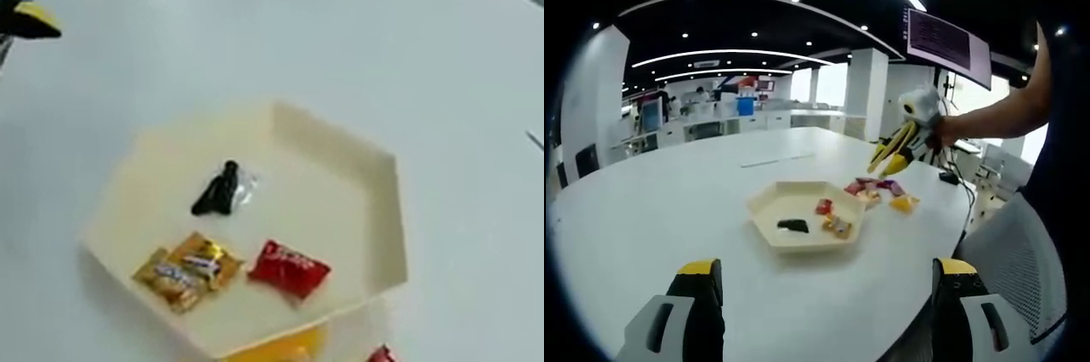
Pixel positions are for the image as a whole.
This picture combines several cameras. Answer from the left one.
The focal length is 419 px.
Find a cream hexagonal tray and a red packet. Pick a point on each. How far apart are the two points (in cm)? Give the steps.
Cream hexagonal tray: at (353, 189), depth ≈ 31.5 cm
Red packet: at (290, 269), depth ≈ 24.8 cm
Offset across the image ≈ 7.0 cm
Depth offset = 31.5 - 24.8 = 6.7 cm
Total distance = √(offset across the image² + depth offset²) = √(7.0² + 6.7²) = 9.7 cm
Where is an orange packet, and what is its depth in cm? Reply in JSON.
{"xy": [190, 263], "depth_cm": 25.0}
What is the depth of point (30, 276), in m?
0.25
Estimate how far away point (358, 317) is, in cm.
24.6
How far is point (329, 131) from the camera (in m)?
0.33
